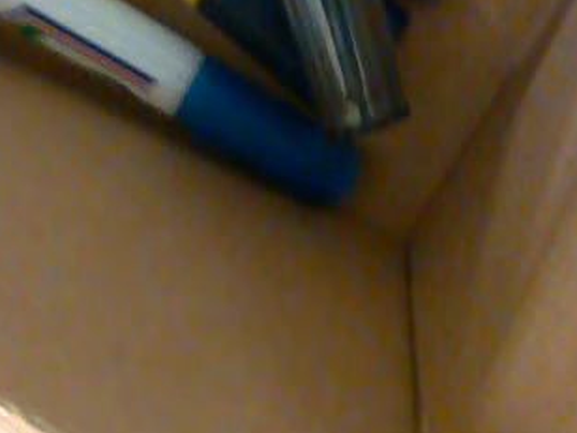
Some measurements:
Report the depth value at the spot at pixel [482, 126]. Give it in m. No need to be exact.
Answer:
0.13 metres
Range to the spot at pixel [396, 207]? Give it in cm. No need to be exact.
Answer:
14 centimetres
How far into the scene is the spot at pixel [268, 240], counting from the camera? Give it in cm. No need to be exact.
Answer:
11 centimetres
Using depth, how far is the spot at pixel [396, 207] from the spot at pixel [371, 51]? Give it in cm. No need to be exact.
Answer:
5 centimetres
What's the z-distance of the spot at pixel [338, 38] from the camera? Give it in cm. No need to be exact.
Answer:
11 centimetres
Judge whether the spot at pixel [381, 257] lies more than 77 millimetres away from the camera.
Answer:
yep
